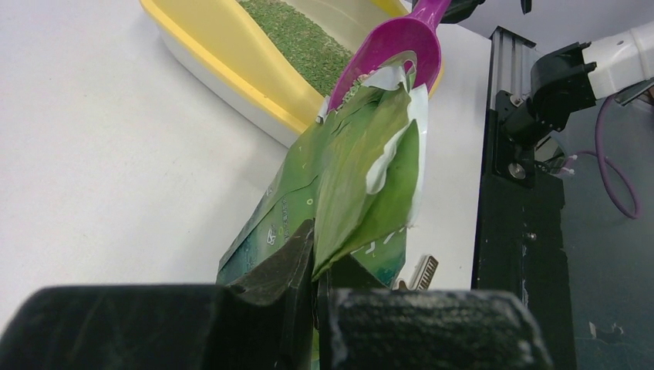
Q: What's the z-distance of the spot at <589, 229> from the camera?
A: Approx. 50.3 centimeters
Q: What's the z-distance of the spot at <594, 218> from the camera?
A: Approx. 51.8 centimeters
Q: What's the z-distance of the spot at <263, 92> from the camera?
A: Approx. 35.5 centimeters
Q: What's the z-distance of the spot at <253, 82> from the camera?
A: Approx. 35.5 centimeters
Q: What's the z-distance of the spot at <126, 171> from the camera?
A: Approx. 36.5 centimeters
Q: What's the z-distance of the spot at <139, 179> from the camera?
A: Approx. 36.5 centimeters
